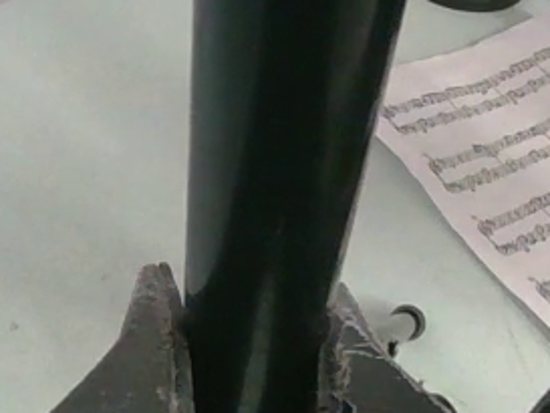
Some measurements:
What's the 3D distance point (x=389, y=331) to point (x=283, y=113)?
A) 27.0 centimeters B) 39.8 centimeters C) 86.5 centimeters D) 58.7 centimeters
B) 39.8 centimeters
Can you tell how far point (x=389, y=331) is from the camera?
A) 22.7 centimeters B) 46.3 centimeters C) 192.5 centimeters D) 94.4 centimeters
B) 46.3 centimeters
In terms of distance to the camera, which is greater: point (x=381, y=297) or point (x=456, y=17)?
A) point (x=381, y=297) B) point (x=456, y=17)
B) point (x=456, y=17)
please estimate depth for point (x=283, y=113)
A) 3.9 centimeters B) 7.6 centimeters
B) 7.6 centimeters
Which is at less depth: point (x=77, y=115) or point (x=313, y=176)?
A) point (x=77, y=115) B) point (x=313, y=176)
B) point (x=313, y=176)
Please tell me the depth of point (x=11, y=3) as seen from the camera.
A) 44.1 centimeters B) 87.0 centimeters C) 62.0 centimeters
C) 62.0 centimeters
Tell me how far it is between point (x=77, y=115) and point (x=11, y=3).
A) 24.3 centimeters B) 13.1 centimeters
B) 13.1 centimeters
